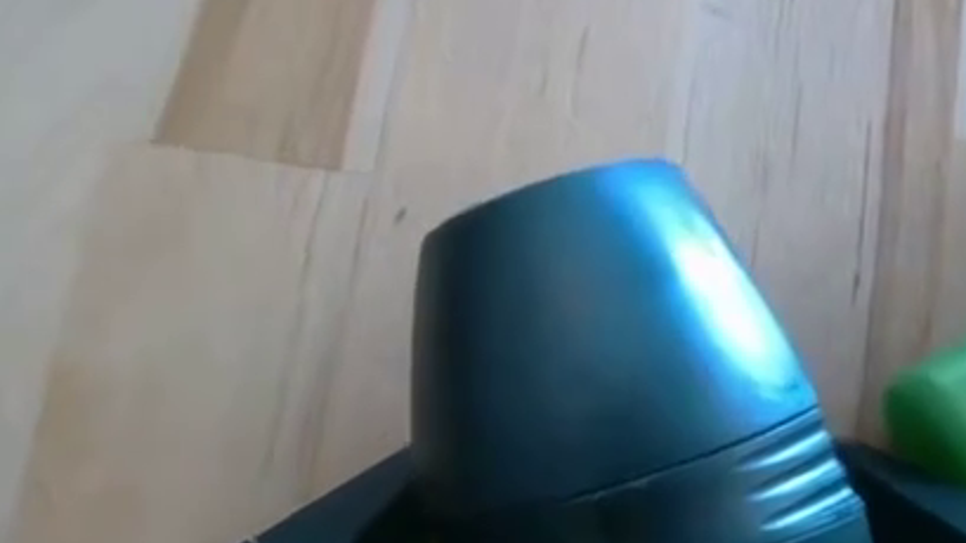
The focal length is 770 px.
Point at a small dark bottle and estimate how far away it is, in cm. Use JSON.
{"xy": [643, 504], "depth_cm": 6.8}
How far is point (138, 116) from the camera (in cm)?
11.6
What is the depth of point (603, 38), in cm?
11.6
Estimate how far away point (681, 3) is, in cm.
11.6
